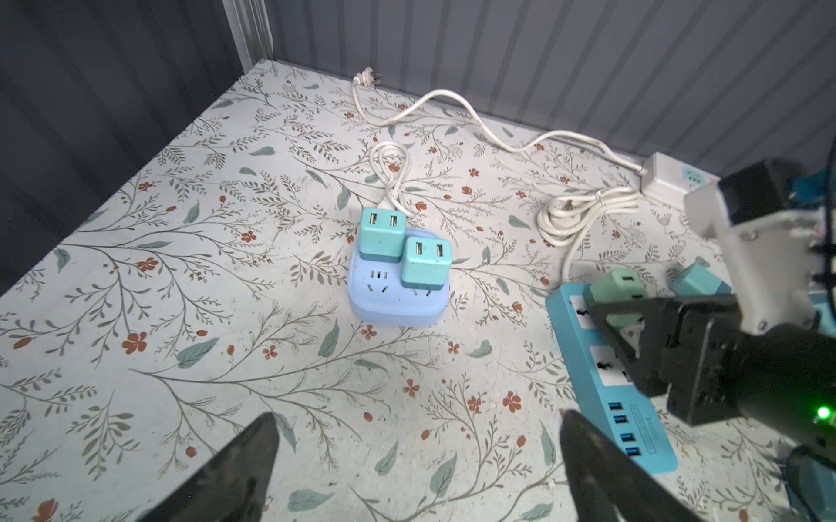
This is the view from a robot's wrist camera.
[request] Euclidean distance to the gripper's fingertips: which is larger, that of the pale blue socket cube at <381, 238> or that of the blue power strip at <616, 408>? Name the object.
[reply] blue power strip
[request] Would a straight-line move of 0.08 meters from the gripper's fingertips be too short to reach the plug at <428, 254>?
[reply] Yes.
